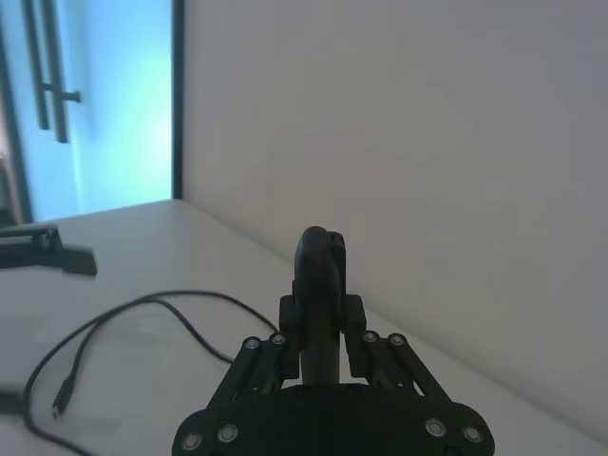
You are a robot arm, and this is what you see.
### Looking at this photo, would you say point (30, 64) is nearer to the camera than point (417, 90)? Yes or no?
no

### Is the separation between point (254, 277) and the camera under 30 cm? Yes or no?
no

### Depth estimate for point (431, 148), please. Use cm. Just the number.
46.3

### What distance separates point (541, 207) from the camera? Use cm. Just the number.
40.8

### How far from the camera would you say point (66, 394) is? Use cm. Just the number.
32.9

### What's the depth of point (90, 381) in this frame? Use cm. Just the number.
35.1

